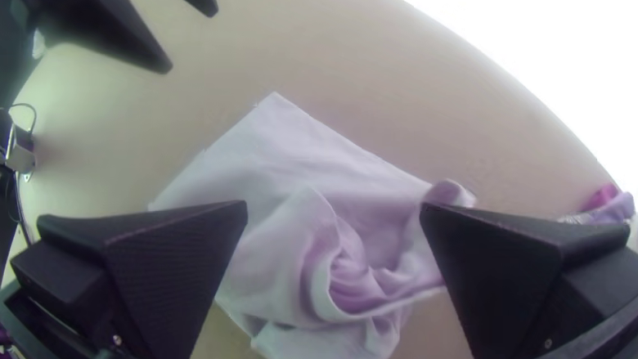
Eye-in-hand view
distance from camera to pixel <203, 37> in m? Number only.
0.355
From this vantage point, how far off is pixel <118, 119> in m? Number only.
0.332
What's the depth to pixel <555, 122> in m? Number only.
0.297
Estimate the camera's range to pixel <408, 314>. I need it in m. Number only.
0.263
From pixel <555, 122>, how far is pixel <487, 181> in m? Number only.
0.168
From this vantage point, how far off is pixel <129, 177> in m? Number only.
0.311
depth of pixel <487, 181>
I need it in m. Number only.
0.288
